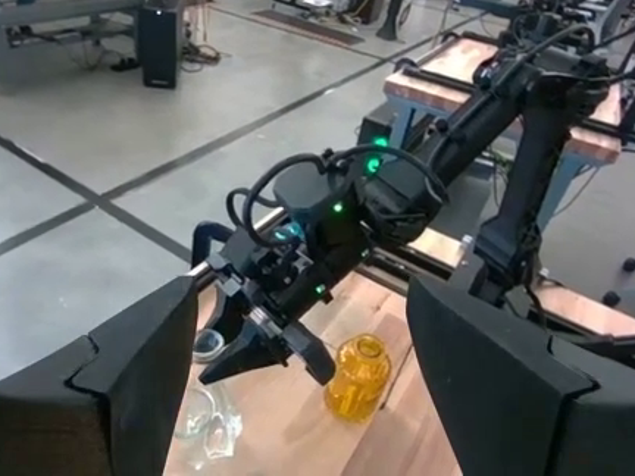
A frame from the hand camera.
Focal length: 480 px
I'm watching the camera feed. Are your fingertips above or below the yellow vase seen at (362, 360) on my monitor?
above
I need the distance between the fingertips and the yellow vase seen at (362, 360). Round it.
around 0.42 m
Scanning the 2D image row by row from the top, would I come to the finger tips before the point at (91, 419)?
yes
